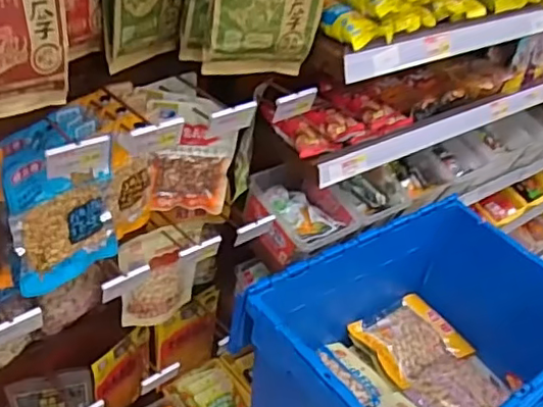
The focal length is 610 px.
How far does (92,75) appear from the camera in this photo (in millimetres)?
885

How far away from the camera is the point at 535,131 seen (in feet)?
5.084

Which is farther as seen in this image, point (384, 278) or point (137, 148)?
point (384, 278)

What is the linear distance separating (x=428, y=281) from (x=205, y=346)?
0.536m

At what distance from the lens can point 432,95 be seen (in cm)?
121.6

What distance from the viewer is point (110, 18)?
0.843m

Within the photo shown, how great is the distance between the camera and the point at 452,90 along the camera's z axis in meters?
1.240

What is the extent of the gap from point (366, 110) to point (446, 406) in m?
0.585

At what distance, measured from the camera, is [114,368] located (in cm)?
121.4

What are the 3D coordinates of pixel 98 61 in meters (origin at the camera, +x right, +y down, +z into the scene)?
(-0.251, -0.203, 0.883)

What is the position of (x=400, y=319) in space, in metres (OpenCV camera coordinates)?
(0.276, 0.252, 1.301)

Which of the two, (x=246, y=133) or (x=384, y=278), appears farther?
(x=384, y=278)

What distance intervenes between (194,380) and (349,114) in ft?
2.418

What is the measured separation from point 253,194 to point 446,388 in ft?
1.769

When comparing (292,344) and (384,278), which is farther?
(384,278)

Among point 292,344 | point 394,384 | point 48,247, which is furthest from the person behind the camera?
point 394,384

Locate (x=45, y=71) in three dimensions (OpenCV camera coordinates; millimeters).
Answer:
(-264, -152, 709)

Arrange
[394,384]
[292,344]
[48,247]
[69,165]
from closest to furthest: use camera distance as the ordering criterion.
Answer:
[69,165] < [48,247] < [292,344] < [394,384]

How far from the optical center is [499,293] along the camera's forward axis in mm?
1263

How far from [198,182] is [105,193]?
172 millimetres

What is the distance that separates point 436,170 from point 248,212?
45.5 cm

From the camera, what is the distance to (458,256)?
130.4 cm

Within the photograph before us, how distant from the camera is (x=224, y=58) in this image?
0.911 meters
